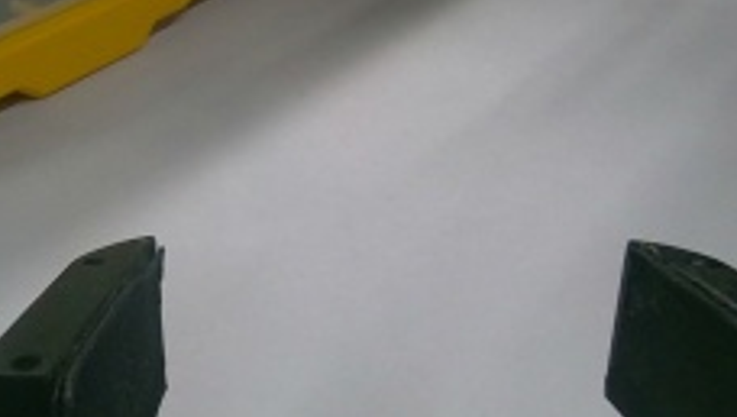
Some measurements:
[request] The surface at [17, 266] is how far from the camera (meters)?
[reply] ~0.199 meters
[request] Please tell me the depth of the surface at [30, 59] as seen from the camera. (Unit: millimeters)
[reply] ~246 millimeters
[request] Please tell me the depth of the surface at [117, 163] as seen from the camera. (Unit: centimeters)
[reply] ~23.6 centimeters
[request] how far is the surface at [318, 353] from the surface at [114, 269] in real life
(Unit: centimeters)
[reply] ~9.9 centimeters
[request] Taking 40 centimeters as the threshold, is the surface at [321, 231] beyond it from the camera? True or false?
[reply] false
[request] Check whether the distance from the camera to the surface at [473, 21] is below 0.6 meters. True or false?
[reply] true
